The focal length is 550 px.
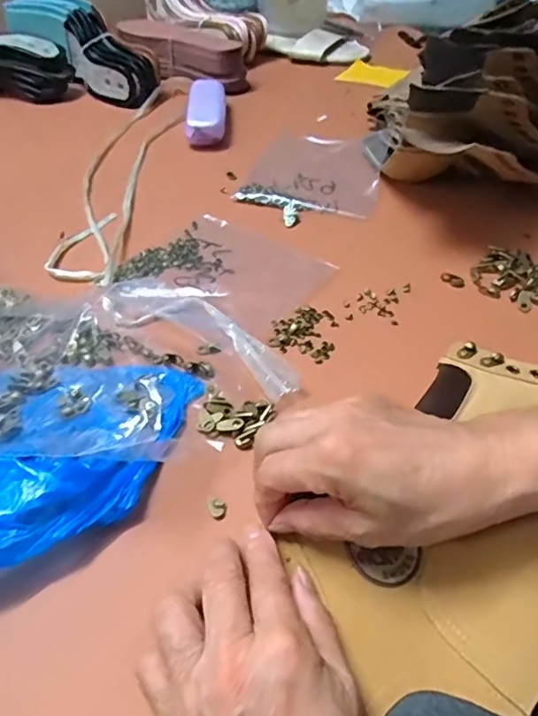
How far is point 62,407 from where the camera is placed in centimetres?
35.9

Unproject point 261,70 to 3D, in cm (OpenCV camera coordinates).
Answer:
(-1.1, -41.8, 79.3)

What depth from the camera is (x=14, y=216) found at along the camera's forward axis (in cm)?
54.0

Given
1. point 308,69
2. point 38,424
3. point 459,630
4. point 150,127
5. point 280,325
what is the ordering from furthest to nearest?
point 308,69 > point 150,127 > point 280,325 > point 38,424 > point 459,630

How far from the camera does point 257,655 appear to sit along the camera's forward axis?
0.685 feet

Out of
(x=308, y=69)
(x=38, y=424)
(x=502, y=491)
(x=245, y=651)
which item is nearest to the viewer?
(x=245, y=651)

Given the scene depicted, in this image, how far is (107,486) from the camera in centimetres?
29.8

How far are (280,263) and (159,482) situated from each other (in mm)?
234

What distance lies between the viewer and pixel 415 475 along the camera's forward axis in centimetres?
23.7

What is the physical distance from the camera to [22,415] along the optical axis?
356mm

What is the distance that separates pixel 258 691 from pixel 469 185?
50.5cm

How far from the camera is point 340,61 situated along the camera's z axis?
2.683 ft

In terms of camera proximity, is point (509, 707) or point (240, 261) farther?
point (240, 261)

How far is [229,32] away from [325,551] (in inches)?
29.50

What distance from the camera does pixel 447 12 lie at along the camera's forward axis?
0.906 metres

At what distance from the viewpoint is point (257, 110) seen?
717mm

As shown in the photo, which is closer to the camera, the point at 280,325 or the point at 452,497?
the point at 452,497

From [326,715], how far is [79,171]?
568 millimetres

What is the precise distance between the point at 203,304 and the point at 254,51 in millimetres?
567

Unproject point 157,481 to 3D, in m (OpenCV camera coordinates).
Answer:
(-0.065, 0.072, 0.318)

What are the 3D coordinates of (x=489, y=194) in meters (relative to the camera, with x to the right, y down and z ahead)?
(0.218, -0.162, 0.539)

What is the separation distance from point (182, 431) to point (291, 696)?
6.77 inches

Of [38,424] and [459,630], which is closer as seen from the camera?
[459,630]
